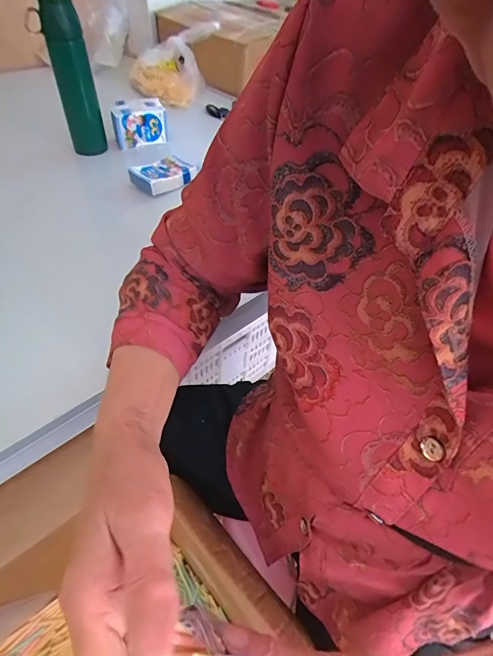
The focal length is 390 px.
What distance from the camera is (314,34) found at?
0.20 m

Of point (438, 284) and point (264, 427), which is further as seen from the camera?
point (264, 427)

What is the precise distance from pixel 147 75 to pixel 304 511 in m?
1.27

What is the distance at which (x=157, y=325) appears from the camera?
12.36 inches

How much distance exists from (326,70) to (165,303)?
0.668 feet

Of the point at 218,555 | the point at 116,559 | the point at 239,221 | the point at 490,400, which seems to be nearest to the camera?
the point at 116,559

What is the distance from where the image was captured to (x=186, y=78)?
1.10 m

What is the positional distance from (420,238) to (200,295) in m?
0.21

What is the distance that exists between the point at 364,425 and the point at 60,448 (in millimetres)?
345

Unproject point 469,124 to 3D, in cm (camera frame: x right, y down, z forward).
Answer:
(9.2, -8.4, 16.2)

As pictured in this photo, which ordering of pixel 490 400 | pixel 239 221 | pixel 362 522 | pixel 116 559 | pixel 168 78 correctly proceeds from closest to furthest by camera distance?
pixel 116 559 → pixel 490 400 → pixel 239 221 → pixel 362 522 → pixel 168 78

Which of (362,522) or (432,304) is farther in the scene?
(362,522)

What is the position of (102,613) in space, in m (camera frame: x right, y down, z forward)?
(-0.061, 0.120, 0.165)

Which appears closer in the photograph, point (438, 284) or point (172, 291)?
point (438, 284)

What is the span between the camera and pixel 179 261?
1.131ft

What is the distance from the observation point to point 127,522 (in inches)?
7.02

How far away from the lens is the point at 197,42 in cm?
112.2

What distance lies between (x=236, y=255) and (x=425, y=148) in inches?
6.60

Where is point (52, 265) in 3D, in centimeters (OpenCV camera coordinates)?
(-55.9, -18.1, 112.6)

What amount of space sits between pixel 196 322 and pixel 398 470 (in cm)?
20.3

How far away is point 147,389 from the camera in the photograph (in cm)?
26.9

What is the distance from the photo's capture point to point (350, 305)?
0.25 meters

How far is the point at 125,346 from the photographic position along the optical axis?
295 millimetres
